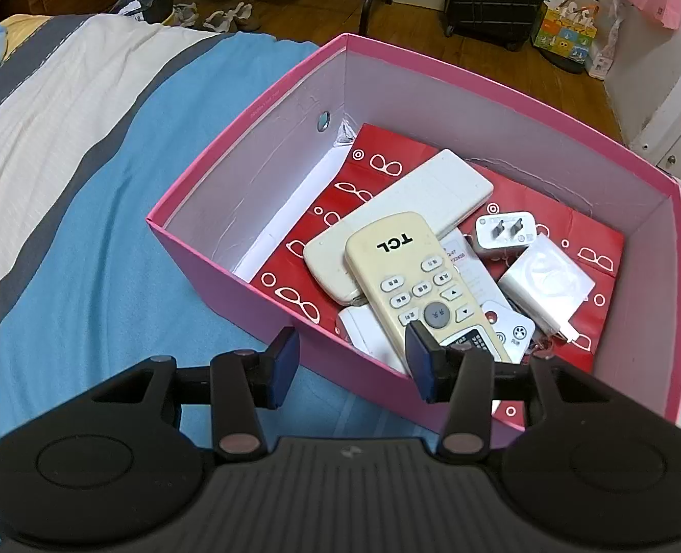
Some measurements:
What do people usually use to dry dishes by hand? A dish towel
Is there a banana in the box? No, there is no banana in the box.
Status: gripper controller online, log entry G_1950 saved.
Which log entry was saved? Log entry G_1950
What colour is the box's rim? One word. Pink
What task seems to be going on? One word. Sorting
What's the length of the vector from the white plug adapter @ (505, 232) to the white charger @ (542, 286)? around 1.8 inches
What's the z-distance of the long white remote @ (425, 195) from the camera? around 10.1 inches
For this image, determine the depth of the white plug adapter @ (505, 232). around 9.6 inches
